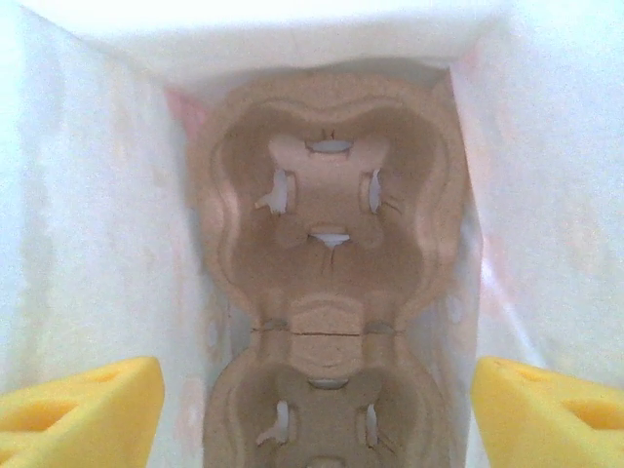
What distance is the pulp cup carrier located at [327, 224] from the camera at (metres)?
The camera is 0.190 m from the pulp cup carrier located at [327, 224].
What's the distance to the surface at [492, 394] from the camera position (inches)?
About 3.3 in from the camera.
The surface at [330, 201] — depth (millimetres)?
About 189 mm.
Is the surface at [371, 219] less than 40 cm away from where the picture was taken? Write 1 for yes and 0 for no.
1
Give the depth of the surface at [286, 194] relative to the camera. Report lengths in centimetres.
Close to 19.2 cm.
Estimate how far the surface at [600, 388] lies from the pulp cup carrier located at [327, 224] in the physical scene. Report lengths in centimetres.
Looks like 13.2 cm.
